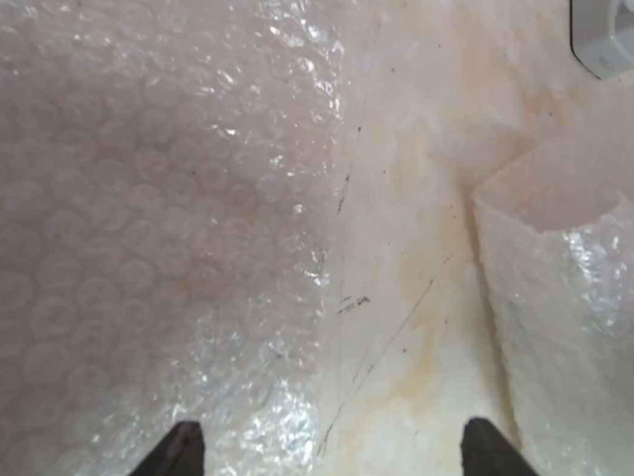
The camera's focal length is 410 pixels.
I'd like the distance from the camera to the bubble wrap at (45,45). Use cm. Answer: around 10.8 cm
What's the vertical misalignment between the gripper heading and the bubble wrap at (45,45), seen in the wrist cam, in cm? Answer: up: 7.7 cm
How far left or right of the fingertips is the bubble wrap at (45,45), in cm? Answer: left: 7.5 cm
